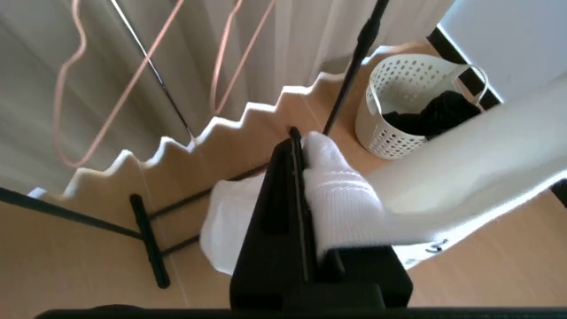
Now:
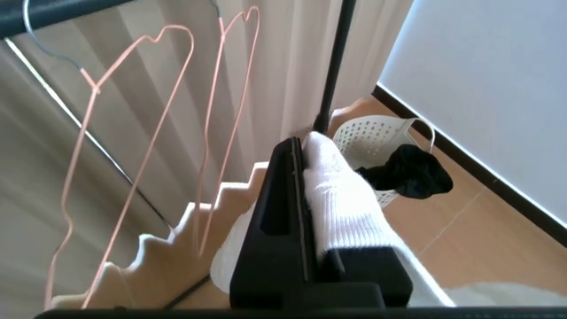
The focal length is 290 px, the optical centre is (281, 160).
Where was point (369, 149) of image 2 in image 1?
[408, 94]
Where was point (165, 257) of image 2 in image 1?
[182, 162]
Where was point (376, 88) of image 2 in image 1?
[434, 30]
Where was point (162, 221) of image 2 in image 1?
[185, 128]
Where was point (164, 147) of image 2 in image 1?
[195, 45]
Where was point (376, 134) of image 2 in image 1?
[419, 77]
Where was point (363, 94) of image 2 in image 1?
[418, 36]
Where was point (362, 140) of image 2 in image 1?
[403, 82]
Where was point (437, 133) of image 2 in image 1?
[489, 91]
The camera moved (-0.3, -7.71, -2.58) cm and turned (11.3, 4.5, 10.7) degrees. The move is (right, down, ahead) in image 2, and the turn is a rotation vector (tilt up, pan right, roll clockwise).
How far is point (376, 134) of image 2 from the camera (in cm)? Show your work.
Match in image 1: (419, 77)
Lens distortion: small
With the camera's turn undone = (419, 77) rotated by (-11.3, -4.5, -10.7) degrees = (376, 117)
Parallax in y = 117 - 134 = -17 px
Pixels from centre = 117 - 160 = -43 px
Depth = (focal length * move down - pixels from centre * move ahead) / parallax = (290 * (-7.71) - (-43) * (-2.58)) / (-17) = (-2235.9 - 110.94) / (-17) = -2346.84 / (-17) = 138.0 cm
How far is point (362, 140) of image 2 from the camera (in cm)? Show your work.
Match in image 1: (403, 82)
Lens distortion: small
With the camera's turn undone = (403, 82) rotated by (-11.3, -4.5, -10.7) degrees = (363, 124)
Parallax in y = 124 - 140 = -16 px
Pixels from centre = 124 - 160 = -36 px
Depth = (focal length * move down - pixels from centre * move ahead) / parallax = (290 * (-7.71) - (-36) * (-2.58)) / (-16) = (-2235.9 - 92.88) / (-16) = -2328.78 / (-16) = 145.5 cm
